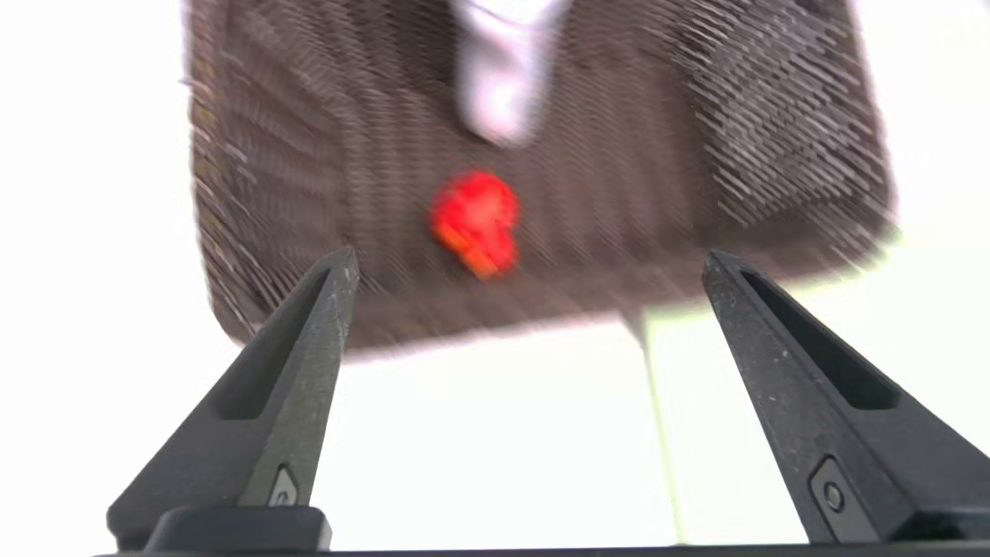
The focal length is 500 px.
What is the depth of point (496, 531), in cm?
28.2
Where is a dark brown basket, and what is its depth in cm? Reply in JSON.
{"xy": [706, 149], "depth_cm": 31.1}
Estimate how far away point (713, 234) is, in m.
0.30
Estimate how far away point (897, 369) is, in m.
0.30
